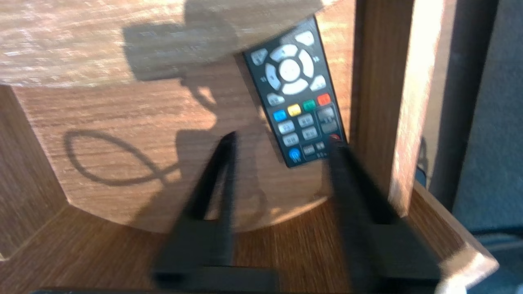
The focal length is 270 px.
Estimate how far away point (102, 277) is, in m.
0.198
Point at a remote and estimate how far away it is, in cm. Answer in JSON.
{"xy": [296, 94], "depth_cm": 17.9}
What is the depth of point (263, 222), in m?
0.237
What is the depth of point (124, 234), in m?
0.237
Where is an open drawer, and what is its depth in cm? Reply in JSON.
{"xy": [102, 123], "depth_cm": 20.4}
